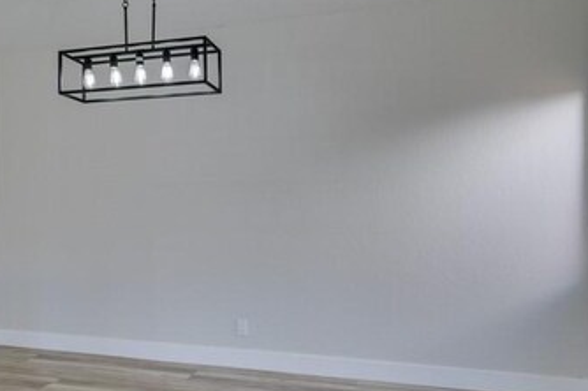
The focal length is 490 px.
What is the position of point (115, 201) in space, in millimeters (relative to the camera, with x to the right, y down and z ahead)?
(-1605, 57, 4242)

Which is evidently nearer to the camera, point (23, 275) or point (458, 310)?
point (458, 310)

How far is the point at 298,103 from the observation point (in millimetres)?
3896

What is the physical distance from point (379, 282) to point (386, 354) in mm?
542

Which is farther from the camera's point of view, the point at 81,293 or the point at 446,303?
the point at 81,293

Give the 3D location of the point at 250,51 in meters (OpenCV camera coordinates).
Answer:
(-0.37, -1.16, 3.98)

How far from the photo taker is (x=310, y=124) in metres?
3.87

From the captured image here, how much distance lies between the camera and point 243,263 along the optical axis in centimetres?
396

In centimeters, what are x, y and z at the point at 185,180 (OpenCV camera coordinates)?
(-93, -12, 410)

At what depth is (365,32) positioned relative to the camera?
3.81 m

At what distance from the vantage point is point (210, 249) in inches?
158

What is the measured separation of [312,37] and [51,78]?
2.44 metres

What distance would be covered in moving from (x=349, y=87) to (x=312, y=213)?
102 centimetres

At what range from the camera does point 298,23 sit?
12.8 ft

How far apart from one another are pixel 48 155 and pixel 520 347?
166 inches

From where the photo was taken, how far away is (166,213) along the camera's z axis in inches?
163

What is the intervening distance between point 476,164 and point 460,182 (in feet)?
0.53

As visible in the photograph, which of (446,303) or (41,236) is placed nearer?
(446,303)

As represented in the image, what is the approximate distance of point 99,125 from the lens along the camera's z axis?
4287mm

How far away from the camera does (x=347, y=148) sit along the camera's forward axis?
3813 millimetres

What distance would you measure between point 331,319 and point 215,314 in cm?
97
